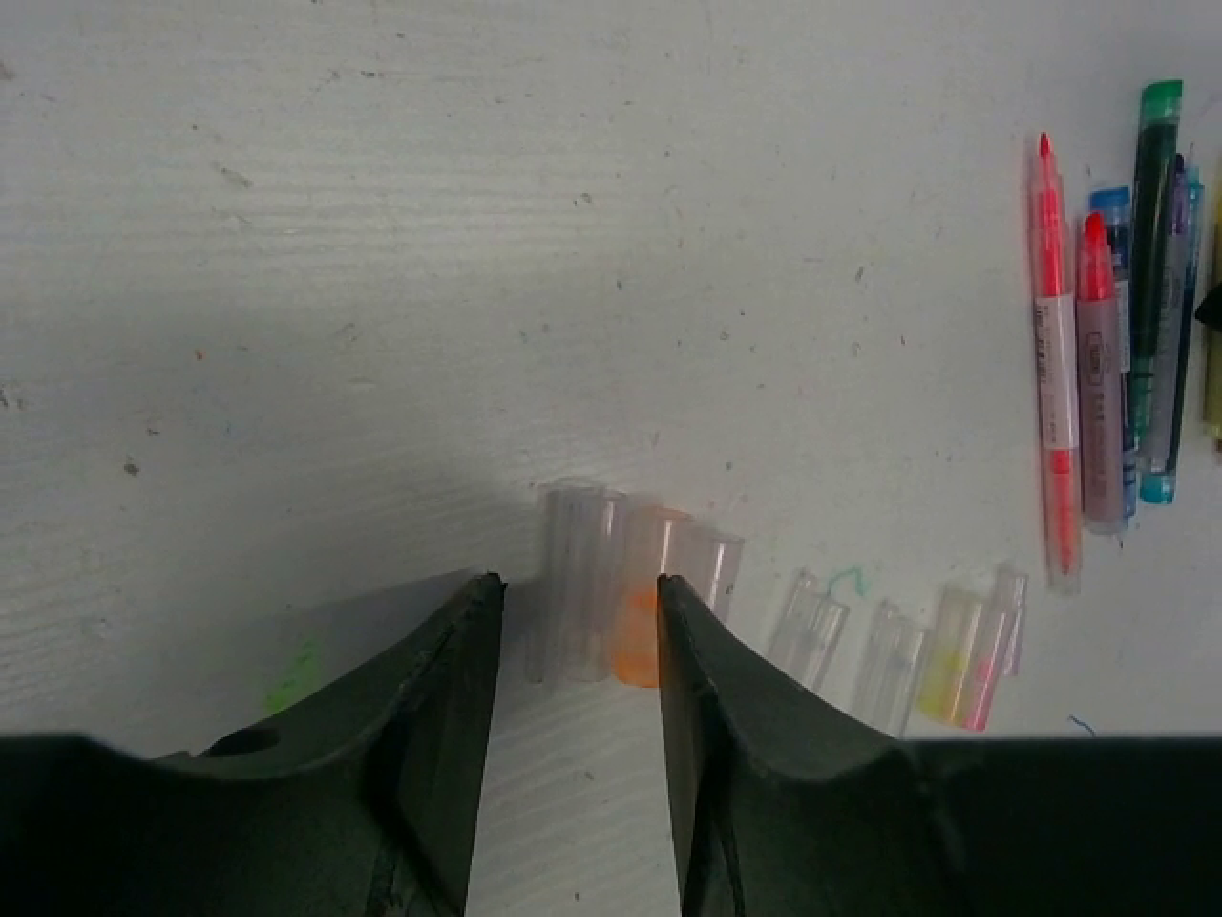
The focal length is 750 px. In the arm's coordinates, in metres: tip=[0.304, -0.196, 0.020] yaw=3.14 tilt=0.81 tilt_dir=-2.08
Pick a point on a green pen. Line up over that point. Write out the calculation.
Green pen: pixel (1159, 100)
Where the gripper would land: (558, 572)
Gap right in the image ≈ 0.202 m
Gap up in the image ≈ 0.125 m
Image right, in the arm's axes = (cos(yaw), sin(yaw)) = (cos(3.14), sin(3.14)) = (-1.000, 0.002)
Image up, in the arm's axes = (-sin(yaw), cos(yaw)) = (-0.002, -1.000)
Move = gap right × image right + gap up × image up = 0.202 × (-1.000, 0.002) + 0.125 × (-0.002, -1.000) = (-0.202, -0.125) m
Target = tip + move = (0.304, -0.196) + (-0.202, -0.125) = (0.102, -0.321) m
Length of the move = √((-0.202)² + (-0.125)²) = 0.238 m
Lined up to begin with (within 0.02 m)? 0.238 ≥ 0.02, so no
